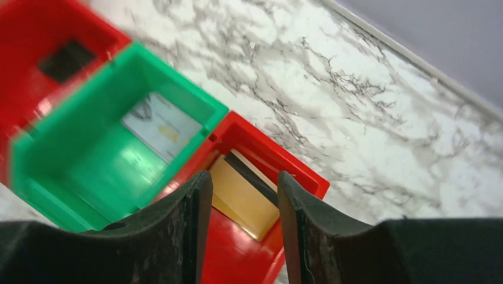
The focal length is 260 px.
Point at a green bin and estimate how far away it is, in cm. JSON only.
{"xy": [98, 157], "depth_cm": 29.0}
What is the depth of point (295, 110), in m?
0.348
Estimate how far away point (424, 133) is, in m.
0.365
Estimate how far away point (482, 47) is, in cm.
36.9
